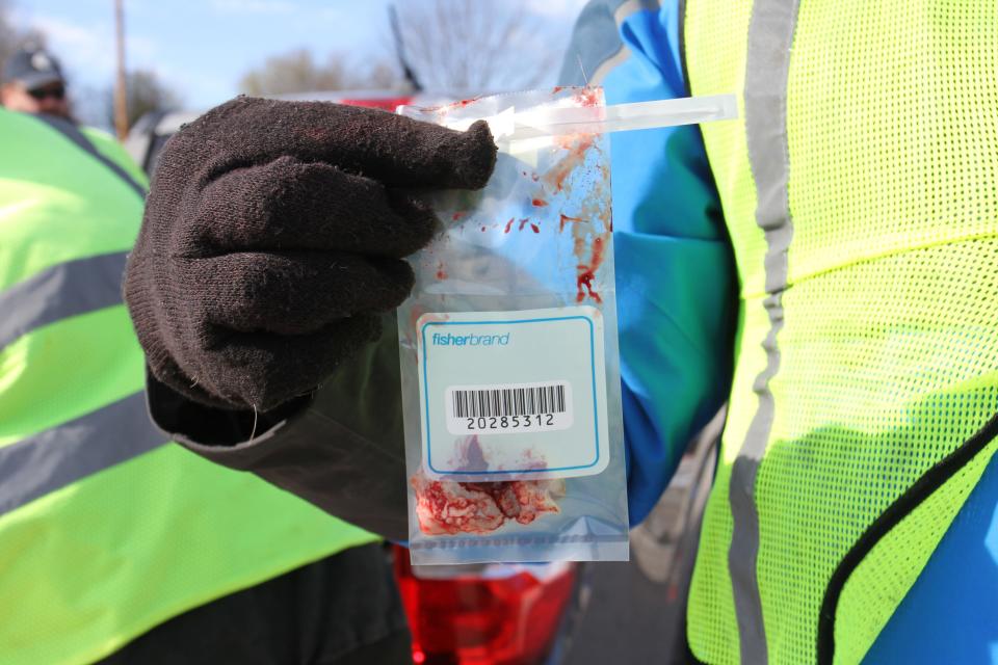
Judging by eye, pixel (931, 103) is forty-four centimetres from the camera.
Along the camera's viewing axis, the clear plastic bag at pixel (523, 341) is forty-five centimetres out.
Between the clear plastic bag at pixel (523, 341) and the black knit glove at pixel (284, 241), the distance is ten centimetres.
From the viewpoint of this photo, pixel (465, 323) is forty-five centimetres away.
